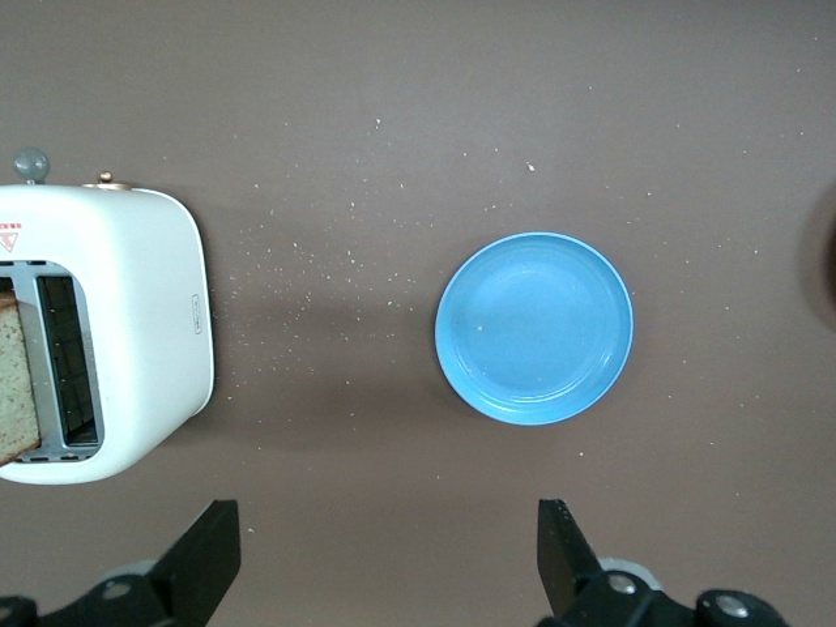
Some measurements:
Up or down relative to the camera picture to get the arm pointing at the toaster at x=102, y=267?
up
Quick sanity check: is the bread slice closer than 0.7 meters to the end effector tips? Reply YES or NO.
YES
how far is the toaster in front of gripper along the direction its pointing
0.191 meters
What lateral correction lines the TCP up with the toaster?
left by 0.212 meters
